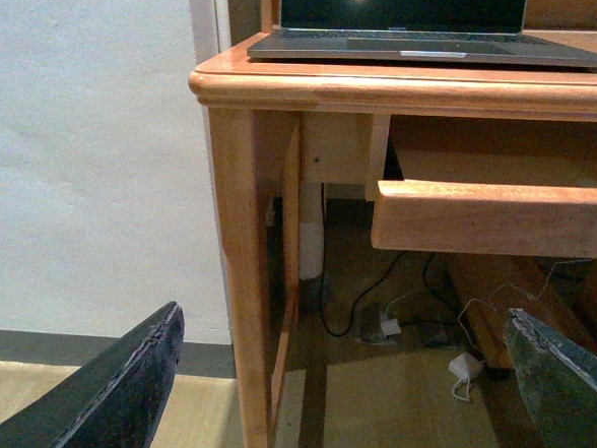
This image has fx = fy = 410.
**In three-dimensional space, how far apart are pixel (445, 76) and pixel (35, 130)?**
Approximately 640 mm.

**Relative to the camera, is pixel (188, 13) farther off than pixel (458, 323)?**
no

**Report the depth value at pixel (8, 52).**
I'd estimate 599 mm.

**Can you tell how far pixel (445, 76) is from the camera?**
Roughly 298 mm from the viewpoint.

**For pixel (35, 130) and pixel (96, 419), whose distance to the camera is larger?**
Pixel (35, 130) is further.

